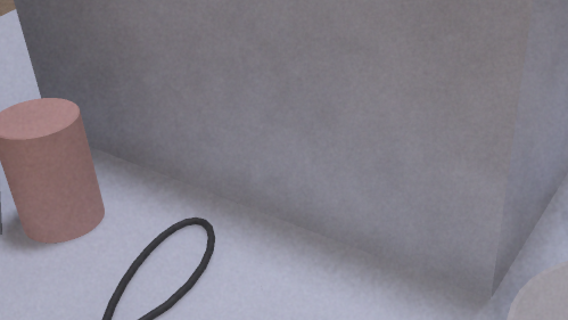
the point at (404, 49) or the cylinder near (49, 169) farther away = The cylinder near (49, 169).
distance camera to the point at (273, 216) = 487 millimeters.
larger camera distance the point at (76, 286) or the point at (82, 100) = The point at (82, 100).
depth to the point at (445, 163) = 375 millimeters.
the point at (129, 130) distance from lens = 540 millimeters.
